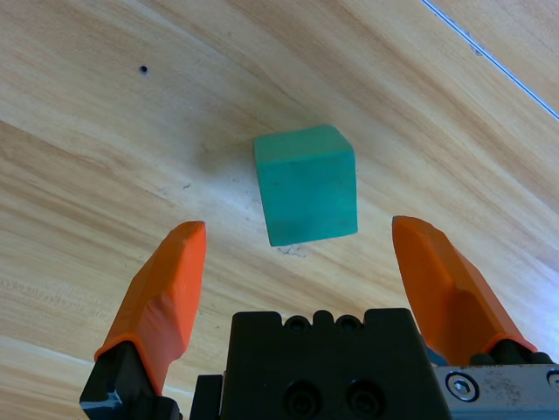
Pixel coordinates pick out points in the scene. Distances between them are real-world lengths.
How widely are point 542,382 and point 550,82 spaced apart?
164 mm

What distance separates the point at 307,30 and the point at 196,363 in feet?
0.721

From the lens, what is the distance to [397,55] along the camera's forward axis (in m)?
0.159

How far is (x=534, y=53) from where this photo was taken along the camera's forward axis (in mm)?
163

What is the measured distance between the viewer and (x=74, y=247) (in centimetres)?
19.2

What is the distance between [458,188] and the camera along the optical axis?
0.194 metres

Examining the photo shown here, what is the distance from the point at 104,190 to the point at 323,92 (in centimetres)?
12.2

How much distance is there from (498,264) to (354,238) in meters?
0.102

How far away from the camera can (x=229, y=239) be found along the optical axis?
197mm

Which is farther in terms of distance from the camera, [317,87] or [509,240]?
[509,240]

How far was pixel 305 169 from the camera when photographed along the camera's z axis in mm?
138

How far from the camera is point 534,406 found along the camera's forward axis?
0.066 metres

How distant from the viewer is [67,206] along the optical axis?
0.180m

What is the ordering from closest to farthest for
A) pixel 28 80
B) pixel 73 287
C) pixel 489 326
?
pixel 489 326, pixel 28 80, pixel 73 287

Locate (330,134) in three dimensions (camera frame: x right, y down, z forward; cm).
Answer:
(2.4, -3.6, 15.8)

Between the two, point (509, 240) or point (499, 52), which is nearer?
point (499, 52)

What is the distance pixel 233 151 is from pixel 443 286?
114mm

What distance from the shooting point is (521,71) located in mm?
166

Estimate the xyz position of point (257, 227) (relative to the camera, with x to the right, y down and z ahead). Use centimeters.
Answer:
(-1.2, 0.9, 19.5)

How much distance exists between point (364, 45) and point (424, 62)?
0.030 meters

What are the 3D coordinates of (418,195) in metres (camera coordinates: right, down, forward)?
(0.079, -0.010, 0.194)

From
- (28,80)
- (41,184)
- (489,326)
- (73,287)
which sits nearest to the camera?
(489,326)

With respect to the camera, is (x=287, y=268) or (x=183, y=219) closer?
(x=183, y=219)
